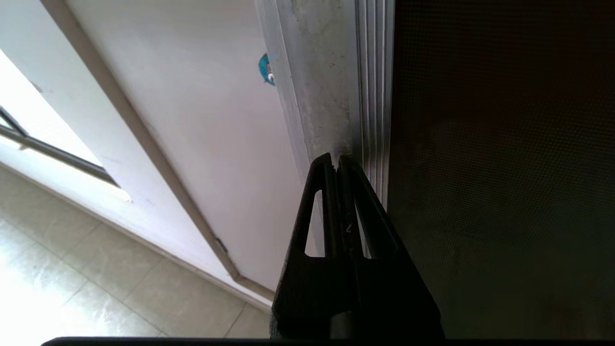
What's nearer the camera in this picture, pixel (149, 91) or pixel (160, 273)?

Pixel (149, 91)

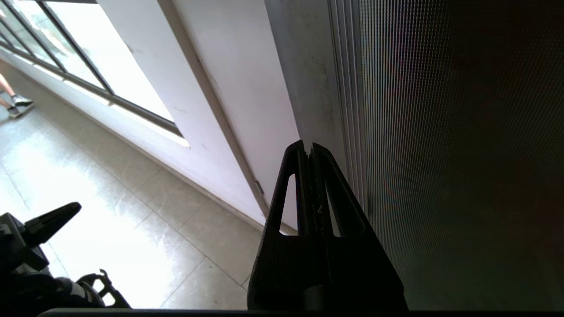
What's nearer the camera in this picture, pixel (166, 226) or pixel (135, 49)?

Pixel (135, 49)

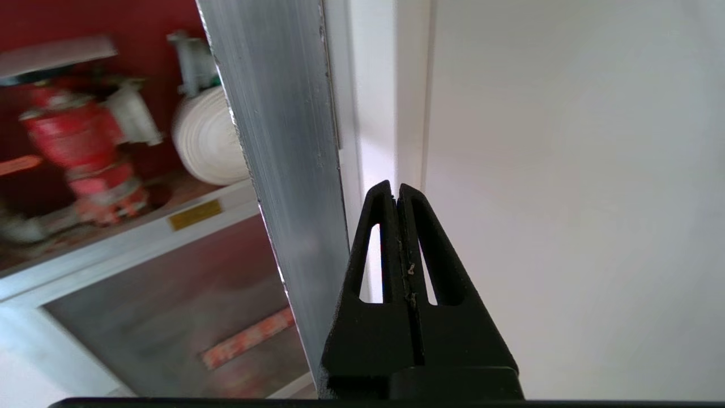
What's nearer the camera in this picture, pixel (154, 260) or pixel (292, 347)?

Pixel (154, 260)

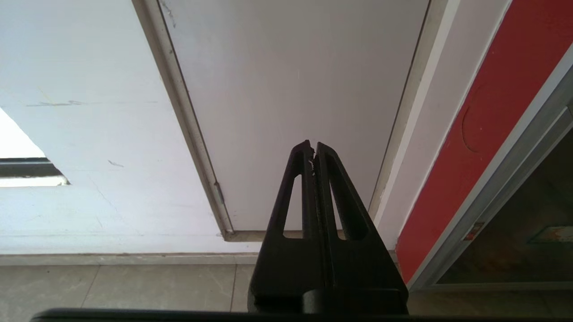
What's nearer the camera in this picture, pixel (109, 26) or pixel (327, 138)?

Pixel (109, 26)

